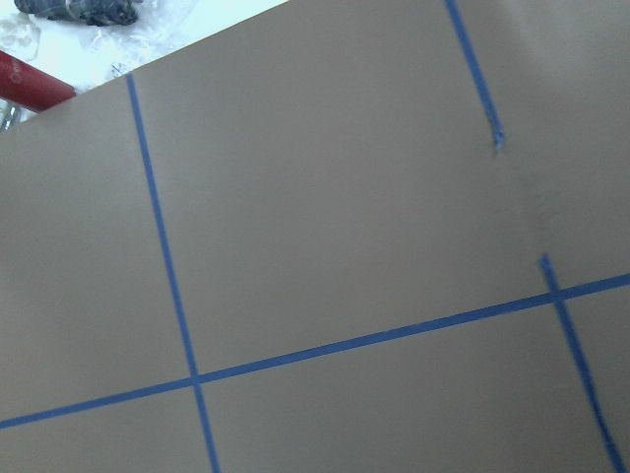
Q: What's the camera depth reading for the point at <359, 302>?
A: 48 cm
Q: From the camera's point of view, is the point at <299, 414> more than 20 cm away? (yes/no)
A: Yes
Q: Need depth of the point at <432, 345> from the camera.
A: 46 cm
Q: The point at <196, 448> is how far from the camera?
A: 52 cm
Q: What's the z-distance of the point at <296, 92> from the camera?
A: 51 cm
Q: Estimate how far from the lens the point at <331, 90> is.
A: 50 cm
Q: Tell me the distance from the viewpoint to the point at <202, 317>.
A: 53 cm
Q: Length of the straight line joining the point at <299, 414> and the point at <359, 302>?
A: 14 cm
